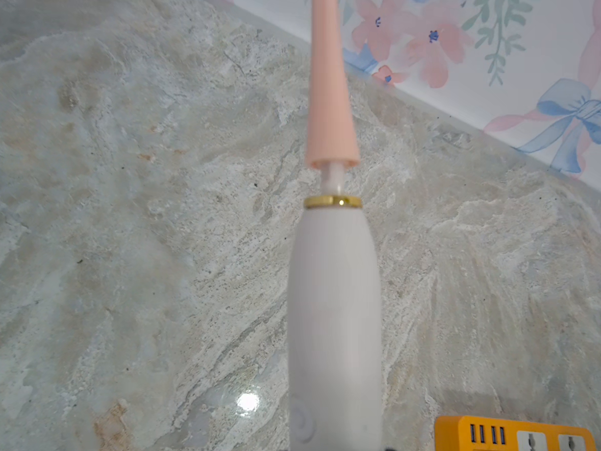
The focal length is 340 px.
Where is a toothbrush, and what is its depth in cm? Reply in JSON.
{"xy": [332, 287], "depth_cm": 7.7}
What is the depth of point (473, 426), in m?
0.28
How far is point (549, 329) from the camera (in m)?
0.40
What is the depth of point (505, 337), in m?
0.37
